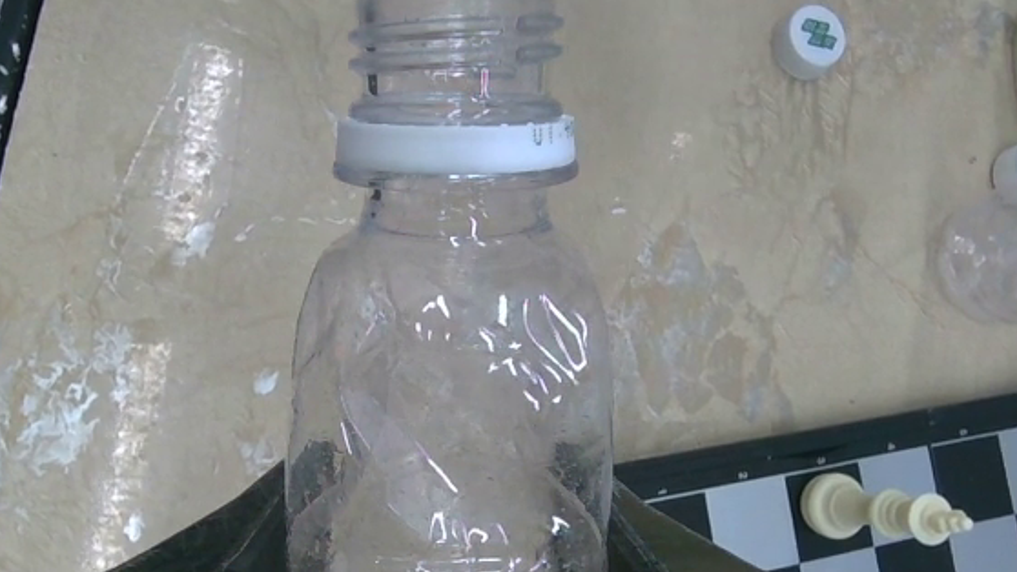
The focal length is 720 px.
If the white cap located at <810, 40> were pushed straight toward the bottle located at <449, 469>, which way would it move from the camera's view, right or left? left
In the camera image, which way does the gripper travel when it goes straight from the white cap located at <810, 40> over to the bottle located at <449, 469>: left or right? left
Of the statements the white cap located at <810, 40> is nearer or the bottle located at <449, 469> is nearer, regarding closeness to the lens, which one is an error? the white cap is nearer
If the photo is rotated 90 degrees clockwise, which ends up farther right: the white cap located at <810, 40> or the bottle located at <449, 469>? the white cap
